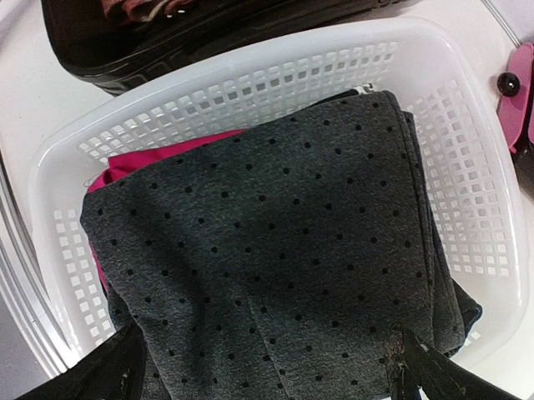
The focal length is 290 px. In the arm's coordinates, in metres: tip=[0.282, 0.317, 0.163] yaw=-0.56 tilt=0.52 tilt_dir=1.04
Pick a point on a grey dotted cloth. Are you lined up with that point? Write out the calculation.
Grey dotted cloth: pixel (275, 250)
Where the gripper would land: (265, 291)
Error right in the image ≈ 0.007 m
Error up in the image ≈ 0.026 m
Image right, in the arm's axes = (cos(yaw), sin(yaw)) = (cos(-0.56), sin(-0.56)) = (0.847, -0.531)
Image up, in the arm's axes = (-sin(yaw), cos(yaw)) = (0.531, 0.847)
Move = error right × image right + error up × image up = 0.007 × (0.847, -0.531) + 0.026 × (0.531, 0.847) = (0.020, 0.018) m
New position = tip + move = (0.282, 0.317) + (0.020, 0.018) = (0.302, 0.335) m
Length of the move = √(0.020² + 0.018²) = 0.027 m
Lined up (within 0.02 m)? 0.027 ≥ 0.02, so no
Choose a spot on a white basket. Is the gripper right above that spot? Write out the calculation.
White basket: pixel (250, 78)
Where the gripper would land: (265, 291)
Error right in the image ≈ -0.007 m
Error up in the image ≈ 0.137 m
Image right, in the arm's axes = (cos(yaw), sin(yaw)) = (cos(-0.56), sin(-0.56)) = (0.847, -0.531)
Image up, in the arm's axes = (-sin(yaw), cos(yaw)) = (0.531, 0.847)
Move = error right × image right + error up × image up = -0.007 × (0.847, -0.531) + 0.137 × (0.531, 0.847) = (0.067, 0.120) m
New position = tip + move = (0.282, 0.317) + (0.067, 0.120) = (0.349, 0.437) m
Length of the move = √(0.067² + 0.120²) = 0.137 m
Lined up (within 0.02 m)? 0.137 ≥ 0.02, so no
